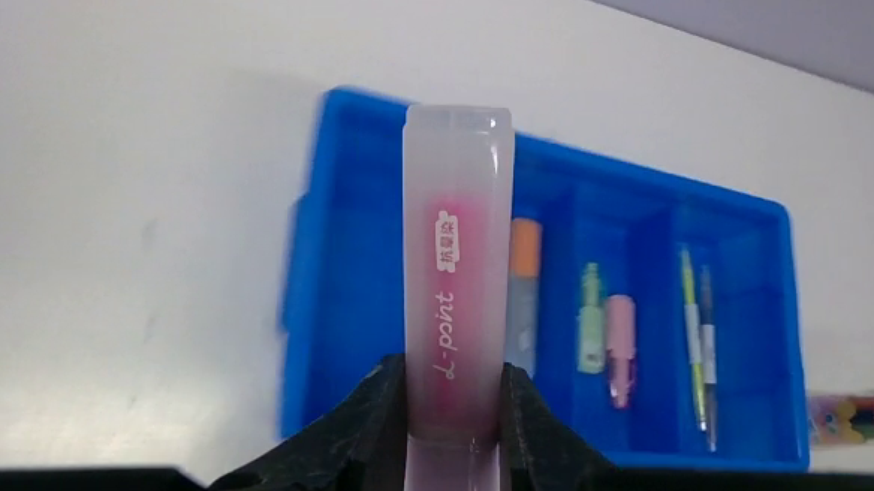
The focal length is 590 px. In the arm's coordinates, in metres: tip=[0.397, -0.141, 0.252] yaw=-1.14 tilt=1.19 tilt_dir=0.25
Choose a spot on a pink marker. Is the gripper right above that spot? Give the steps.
Pink marker: at (455, 291)
Spot straight below the gripper: (454, 376)
Gap right in the image ~ -0.010 m
Gap up in the image ~ 0.014 m
Image right, in the arm's axes = (cos(yaw), sin(yaw)) = (cos(-1.14), sin(-1.14)) = (0.418, -0.909)
Image up, in the arm's axes = (-sin(yaw), cos(yaw)) = (0.909, 0.418)
Move = gap right * image right + gap up * image up = -0.010 * (0.418, -0.909) + 0.014 * (0.909, 0.418) = (0.009, 0.015) m
Goal = tip + move = (0.397, -0.141) + (0.009, 0.015) = (0.406, -0.126) m
Distance to move = sqrt(0.009**2 + 0.015**2) = 0.017 m
Lined up (within 0.02 m)? 0.017 < 0.02, so yes
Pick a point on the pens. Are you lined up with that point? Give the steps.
Pens: at (695, 343)
Spot straight below the gripper: (454, 376)
Gap right in the image ~ 0.290 m
Gap up in the image ~ 0.077 m
Image right, in the arm's axes = (cos(yaw), sin(yaw)) = (cos(-1.14), sin(-1.14)) = (0.418, -0.909)
Image up, in the arm's axes = (-sin(yaw), cos(yaw)) = (0.909, 0.418)
Move = gap right * image right + gap up * image up = 0.290 * (0.418, -0.909) + 0.077 * (0.909, 0.418) = (0.191, -0.231) m
Goal = tip + move = (0.397, -0.141) + (0.191, -0.231) = (0.588, -0.372) m
Distance to move = sqrt(0.191**2 + (-0.231)**2) = 0.300 m
Lined up (within 0.02 m)? 0.300 >= 0.02, so no
